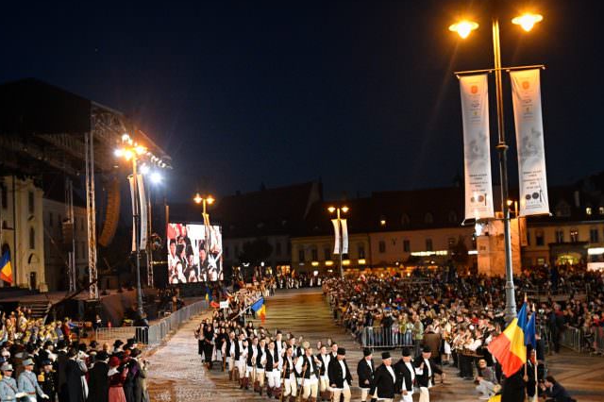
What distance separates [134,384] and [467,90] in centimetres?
931

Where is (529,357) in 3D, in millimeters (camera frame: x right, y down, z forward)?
(4384, 3010, 13289)

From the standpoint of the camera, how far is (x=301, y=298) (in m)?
49.8

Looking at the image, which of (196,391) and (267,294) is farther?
(267,294)

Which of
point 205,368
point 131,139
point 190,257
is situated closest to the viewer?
point 205,368

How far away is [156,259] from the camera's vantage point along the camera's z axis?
52.8m

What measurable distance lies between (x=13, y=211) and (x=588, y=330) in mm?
36943

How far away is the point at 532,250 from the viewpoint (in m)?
77.2

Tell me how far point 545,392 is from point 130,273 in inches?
1928

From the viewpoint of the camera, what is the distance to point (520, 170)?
14.1 m

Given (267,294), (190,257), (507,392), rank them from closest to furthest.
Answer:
(507,392) < (190,257) < (267,294)

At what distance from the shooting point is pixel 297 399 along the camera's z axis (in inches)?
700

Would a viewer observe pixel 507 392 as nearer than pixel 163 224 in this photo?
Yes

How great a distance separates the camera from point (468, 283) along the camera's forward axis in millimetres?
44912

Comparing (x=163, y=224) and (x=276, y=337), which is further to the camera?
(x=163, y=224)

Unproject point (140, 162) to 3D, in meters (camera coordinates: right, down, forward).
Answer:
(-8.58, -2.01, 36.63)

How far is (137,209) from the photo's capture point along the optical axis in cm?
3043

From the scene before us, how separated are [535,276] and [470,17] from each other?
118ft

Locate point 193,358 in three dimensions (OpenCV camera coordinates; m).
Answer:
(-4.12, 6.00, 26.13)

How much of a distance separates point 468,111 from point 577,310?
16.6 m

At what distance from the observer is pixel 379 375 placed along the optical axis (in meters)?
14.0

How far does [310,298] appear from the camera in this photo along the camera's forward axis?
49793 mm

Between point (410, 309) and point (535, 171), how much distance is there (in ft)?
53.1
